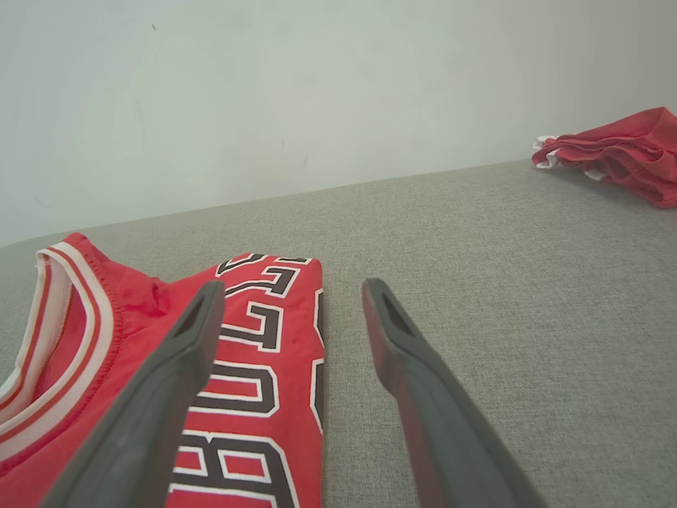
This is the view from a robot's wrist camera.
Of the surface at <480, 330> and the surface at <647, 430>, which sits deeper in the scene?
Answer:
The surface at <480, 330>.
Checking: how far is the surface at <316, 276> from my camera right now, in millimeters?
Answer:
~224 millimetres.
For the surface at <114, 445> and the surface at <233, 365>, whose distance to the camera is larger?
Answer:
The surface at <233, 365>.
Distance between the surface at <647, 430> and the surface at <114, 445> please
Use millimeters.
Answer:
~207 millimetres.
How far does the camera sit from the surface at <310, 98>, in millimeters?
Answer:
~580 millimetres.
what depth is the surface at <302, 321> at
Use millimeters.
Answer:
~194 millimetres.
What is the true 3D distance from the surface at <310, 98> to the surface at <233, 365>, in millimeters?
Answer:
~512 millimetres.
